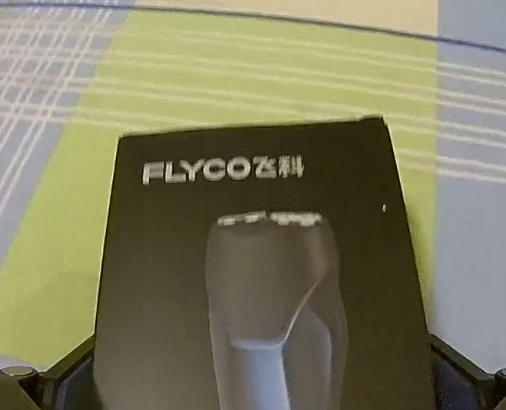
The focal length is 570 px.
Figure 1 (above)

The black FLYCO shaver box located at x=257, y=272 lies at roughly 0.12 meters from the camera.
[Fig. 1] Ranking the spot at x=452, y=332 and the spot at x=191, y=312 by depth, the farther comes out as the spot at x=452, y=332.
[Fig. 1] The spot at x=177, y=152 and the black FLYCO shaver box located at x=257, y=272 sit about 0.04 meters from each other.
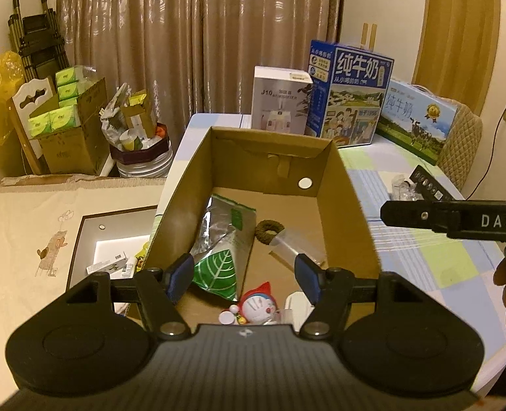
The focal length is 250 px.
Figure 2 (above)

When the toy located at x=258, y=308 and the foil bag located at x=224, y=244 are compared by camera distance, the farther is the foil bag.
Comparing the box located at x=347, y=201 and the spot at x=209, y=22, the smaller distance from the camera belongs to the box located at x=347, y=201.
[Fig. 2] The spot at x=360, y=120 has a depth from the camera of 0.60 meters.
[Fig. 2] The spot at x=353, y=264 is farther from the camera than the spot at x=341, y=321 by 0.20 meters.
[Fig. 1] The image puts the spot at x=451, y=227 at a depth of 0.19 meters.
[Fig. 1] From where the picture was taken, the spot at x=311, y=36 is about 0.25 meters away.
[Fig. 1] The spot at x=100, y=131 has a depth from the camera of 0.23 meters.
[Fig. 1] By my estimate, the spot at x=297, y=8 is 0.26 meters from the camera.
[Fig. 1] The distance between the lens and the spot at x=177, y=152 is 0.14 meters.
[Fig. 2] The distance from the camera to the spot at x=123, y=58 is 1.20 meters.
